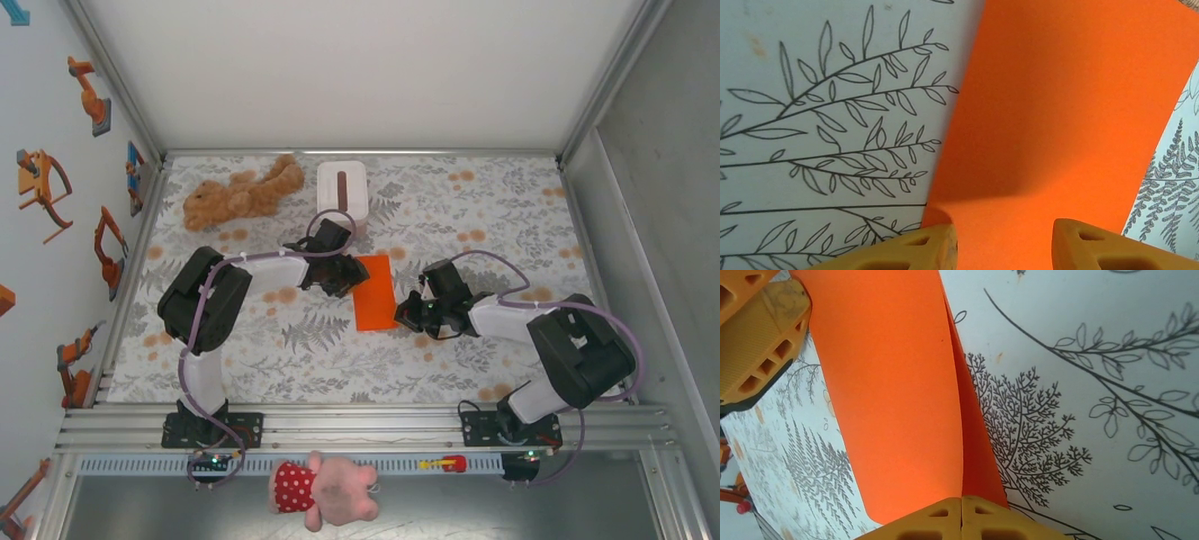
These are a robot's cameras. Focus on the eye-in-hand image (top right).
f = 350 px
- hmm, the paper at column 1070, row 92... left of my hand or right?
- My answer: right.
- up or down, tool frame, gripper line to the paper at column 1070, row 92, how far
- 3.4 cm up in the wrist view.
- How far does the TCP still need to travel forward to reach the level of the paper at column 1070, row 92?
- The paper at column 1070, row 92: 2.0 cm.
